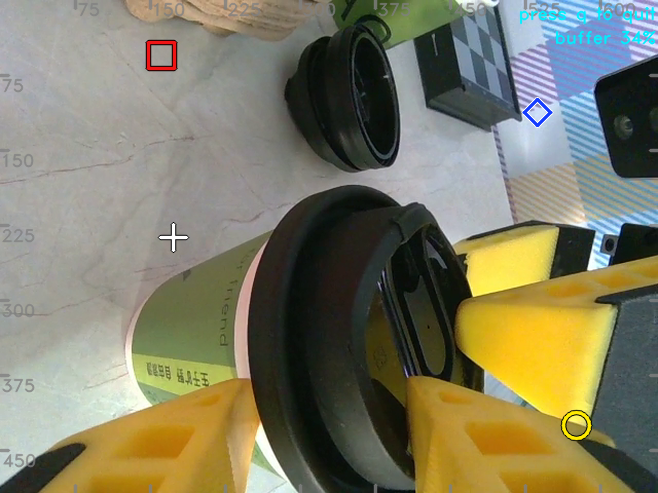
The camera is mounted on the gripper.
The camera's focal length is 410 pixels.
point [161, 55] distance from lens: 202 mm
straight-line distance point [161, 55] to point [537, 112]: 563 mm
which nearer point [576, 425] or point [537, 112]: point [576, 425]
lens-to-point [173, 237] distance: 191 mm
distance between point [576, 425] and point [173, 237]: 171 mm
